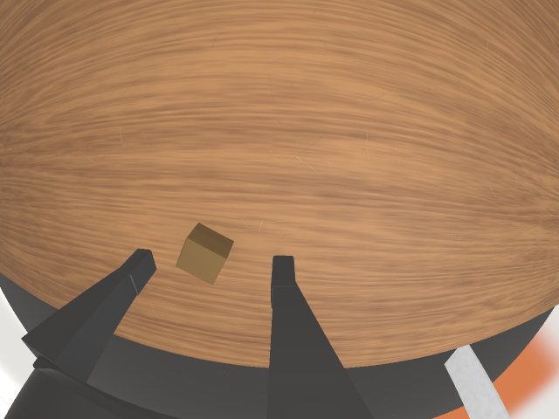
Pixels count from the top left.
Length of the straight line joining the spot at pixel (187, 312) and the spot at pixel (399, 242)? (Unit: inches)
Answer: 7.4 inches
The block at (204, 253) further away than the spot at pixel (187, 312)? (Y/N)
Answer: N
camera to the spot at pixel (209, 58) distance pls
(Unit: inches)
Answer: 4.5 inches
I need to know if the spot at pixel (399, 242) is closer than 15 inches to the camera. (Y/N)
Answer: Y
Let me know the depth of the spot at pixel (392, 135). (Unit: inches)
Answer: 5.0 inches
What depth would a depth sensor at the camera report for the spot at pixel (196, 191)? (Unit: inches)
Answer: 5.7 inches
distance from camera to the spot at pixel (525, 218)? (Unit: inches)
Answer: 5.7 inches
